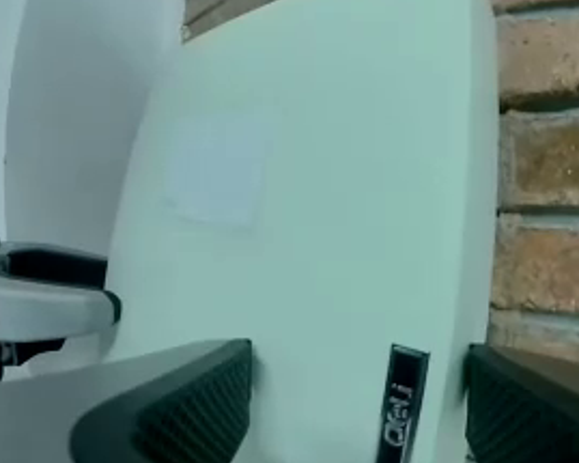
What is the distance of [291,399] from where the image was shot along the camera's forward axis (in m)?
0.097

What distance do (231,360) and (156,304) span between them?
7.1 centimetres

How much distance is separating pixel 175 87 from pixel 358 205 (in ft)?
0.401

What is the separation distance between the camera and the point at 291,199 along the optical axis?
0.342ft

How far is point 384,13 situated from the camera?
89 mm

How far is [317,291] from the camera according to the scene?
96 millimetres

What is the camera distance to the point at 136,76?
37.1 cm

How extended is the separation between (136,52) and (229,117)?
344 mm

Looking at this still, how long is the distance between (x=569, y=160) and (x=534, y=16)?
86 mm

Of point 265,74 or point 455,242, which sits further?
point 265,74

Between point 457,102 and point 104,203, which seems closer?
point 457,102

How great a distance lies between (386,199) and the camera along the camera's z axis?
0.278 feet

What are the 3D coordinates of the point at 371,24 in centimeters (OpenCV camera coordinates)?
(2.5, -6.8, 9.1)

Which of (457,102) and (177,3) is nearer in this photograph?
(457,102)

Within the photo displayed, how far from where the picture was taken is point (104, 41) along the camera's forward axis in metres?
0.341

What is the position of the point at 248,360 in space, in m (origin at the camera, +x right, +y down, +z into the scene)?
(-0.013, 0.040, 0.101)

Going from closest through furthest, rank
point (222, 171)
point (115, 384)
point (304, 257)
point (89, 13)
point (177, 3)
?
point (115, 384)
point (304, 257)
point (222, 171)
point (89, 13)
point (177, 3)

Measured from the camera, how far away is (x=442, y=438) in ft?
0.242

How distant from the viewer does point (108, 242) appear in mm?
373

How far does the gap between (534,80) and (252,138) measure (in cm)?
15.2

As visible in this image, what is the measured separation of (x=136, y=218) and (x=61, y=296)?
0.231 ft

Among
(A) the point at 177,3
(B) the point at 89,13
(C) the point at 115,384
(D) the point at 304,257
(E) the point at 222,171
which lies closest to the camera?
(C) the point at 115,384

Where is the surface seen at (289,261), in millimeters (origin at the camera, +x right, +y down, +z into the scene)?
(0, 9, 103)
